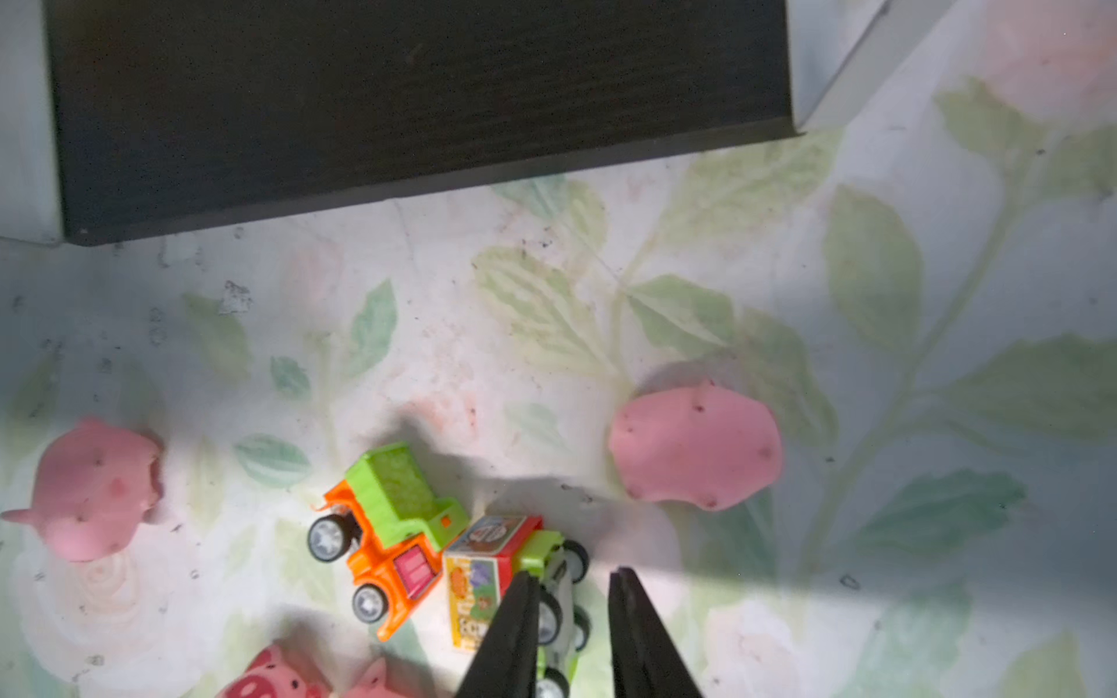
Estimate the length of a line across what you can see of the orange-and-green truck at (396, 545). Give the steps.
Physical size ~ 4.3 cm
Edges: (336, 486), (435, 582)
Size in pixels = sqrt((435 - 336)**2 + (582 - 486)**2) = 138 px
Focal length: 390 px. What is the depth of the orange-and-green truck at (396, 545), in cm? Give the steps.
Distance from the camera = focal length * physical size / size in pixels = 390 * 4.3 / 138 = 12.2 cm
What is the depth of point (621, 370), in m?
0.132
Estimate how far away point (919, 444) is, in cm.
11.6
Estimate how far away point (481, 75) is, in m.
0.128
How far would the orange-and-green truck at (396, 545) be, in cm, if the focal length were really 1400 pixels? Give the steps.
Distance from the camera = focal length * physical size / size in pixels = 1400 * 4.3 / 138 = 43.6 cm
